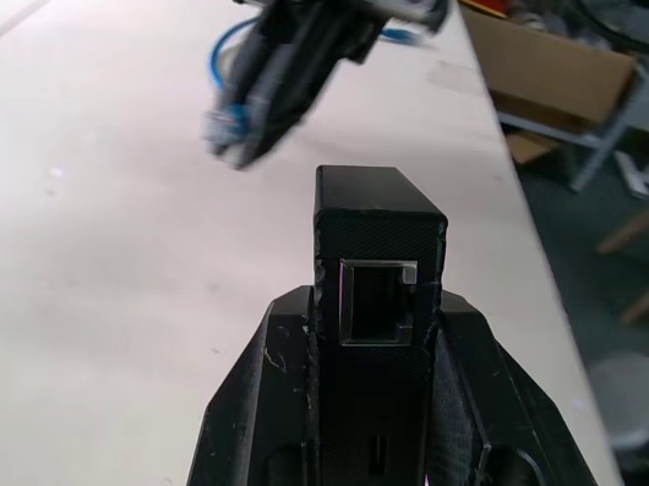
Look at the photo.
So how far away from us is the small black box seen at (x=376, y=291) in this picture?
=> That's 0.077 m.
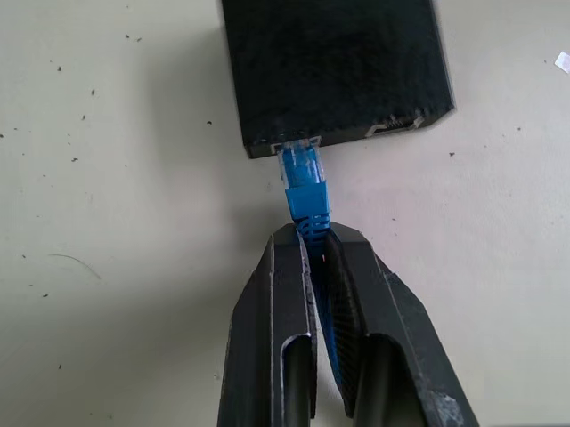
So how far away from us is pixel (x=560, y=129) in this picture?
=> That's 0.102 m.
